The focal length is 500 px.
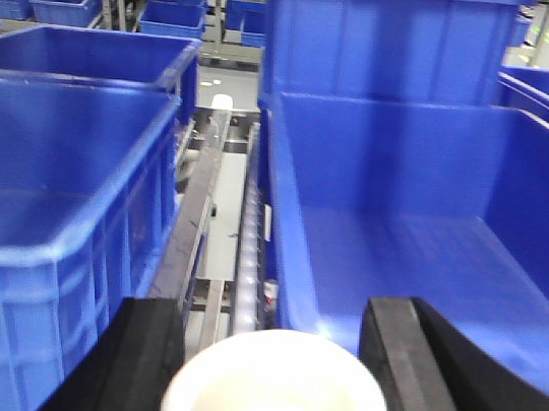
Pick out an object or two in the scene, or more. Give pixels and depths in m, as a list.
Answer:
- white valve cap (271, 396): 0.096 m
- large blue box (404, 233): 0.707 m

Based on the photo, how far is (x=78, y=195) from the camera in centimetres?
72.4

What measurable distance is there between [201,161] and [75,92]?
25.9 cm

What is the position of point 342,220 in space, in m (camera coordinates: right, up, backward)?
(0.097, -0.022, -0.725)

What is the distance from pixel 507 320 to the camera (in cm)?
56.7

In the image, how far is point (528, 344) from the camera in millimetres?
263

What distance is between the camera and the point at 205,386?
0.091 metres

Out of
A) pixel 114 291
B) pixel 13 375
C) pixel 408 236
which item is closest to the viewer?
pixel 13 375

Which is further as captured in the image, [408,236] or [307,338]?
[408,236]

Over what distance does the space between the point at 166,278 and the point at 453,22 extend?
493mm

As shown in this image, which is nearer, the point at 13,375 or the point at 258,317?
the point at 13,375

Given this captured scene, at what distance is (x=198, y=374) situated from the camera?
0.303 feet

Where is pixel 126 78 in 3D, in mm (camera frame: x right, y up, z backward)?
(-329, 284, -1122)

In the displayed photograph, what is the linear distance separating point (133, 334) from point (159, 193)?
0.482 meters

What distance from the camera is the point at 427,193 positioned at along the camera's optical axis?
745 mm

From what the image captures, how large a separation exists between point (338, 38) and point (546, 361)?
20.72 inches

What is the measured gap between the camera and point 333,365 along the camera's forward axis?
95mm

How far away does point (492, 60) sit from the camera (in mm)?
689
